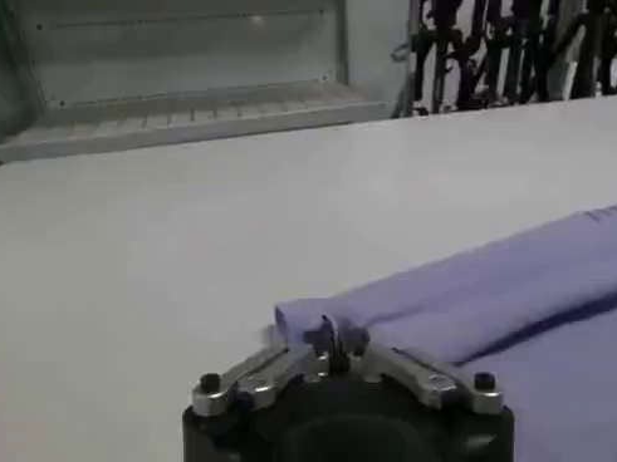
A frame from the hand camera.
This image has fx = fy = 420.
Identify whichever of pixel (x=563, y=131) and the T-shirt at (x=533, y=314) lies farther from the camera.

Pixel (x=563, y=131) is more distant.

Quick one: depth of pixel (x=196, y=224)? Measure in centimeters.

Roughly 38.4 cm from the viewpoint.

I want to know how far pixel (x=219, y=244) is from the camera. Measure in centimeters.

I'd estimate 34.9 cm.

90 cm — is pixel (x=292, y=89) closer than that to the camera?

no

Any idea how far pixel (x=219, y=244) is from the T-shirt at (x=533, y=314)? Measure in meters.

The distance is about 0.236 m.

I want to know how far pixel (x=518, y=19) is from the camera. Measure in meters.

1.220 m or so.

